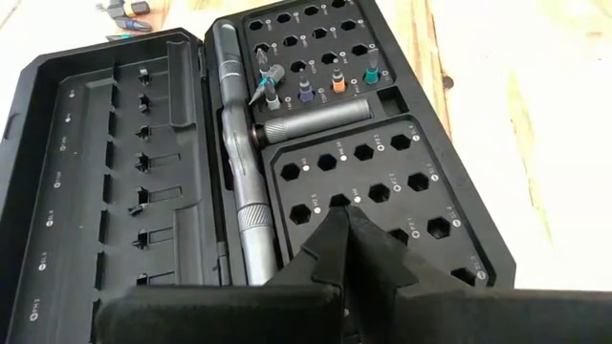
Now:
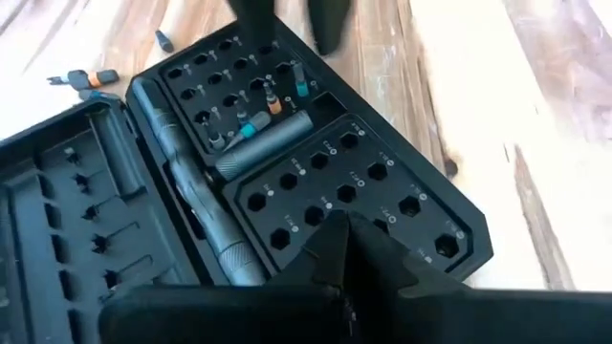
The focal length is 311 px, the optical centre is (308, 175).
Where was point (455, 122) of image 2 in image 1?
[453, 43]
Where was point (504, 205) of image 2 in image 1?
[492, 113]
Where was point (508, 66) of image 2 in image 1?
out of view
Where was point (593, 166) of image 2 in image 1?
[580, 81]
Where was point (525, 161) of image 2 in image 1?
[516, 77]
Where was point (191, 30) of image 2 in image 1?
out of view
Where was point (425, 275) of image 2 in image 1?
on the gripper
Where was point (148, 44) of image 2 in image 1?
out of view
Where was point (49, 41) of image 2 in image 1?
out of view
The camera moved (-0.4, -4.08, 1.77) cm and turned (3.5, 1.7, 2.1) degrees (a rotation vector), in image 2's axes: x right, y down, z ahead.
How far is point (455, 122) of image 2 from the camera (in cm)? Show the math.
Same point in image 1: (453, 43)
Lens distortion: small
Without the rotation = (453, 43) rotated by (-3.5, -1.7, -2.1) degrees = (434, 62)
Parallax in y = 62 − 122 = -60 px
Pixels from centre = 62 − 175 = -113 px
Depth = (focal length × move down − pixels from centre × move ahead) ÷ parallax = (311 × (-4.08) − (-113) × 1.77) ÷ (-60) = (-1268.88 − (-200.01)) ÷ (-60) = -1068.87 ÷ (-60) = 17.8 cm
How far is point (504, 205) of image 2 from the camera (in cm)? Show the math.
Same point in image 1: (492, 113)
Lens distortion: small
Without the rotation = (492, 113) rotated by (-3.5, -1.7, -2.1) degrees = (476, 127)
Parallax in y = 127 − 205 = -78 px
Pixels from centre = 127 − 175 = -48 px
Depth = (focal length × move down − pixels from centre × move ahead) ÷ parallax = (311 × (-4.08) − (-48) × 1.77) ÷ (-78) = (-1268.88 − (-84.96)) ÷ (-78) = -1183.92 ÷ (-78) = 15.2 cm
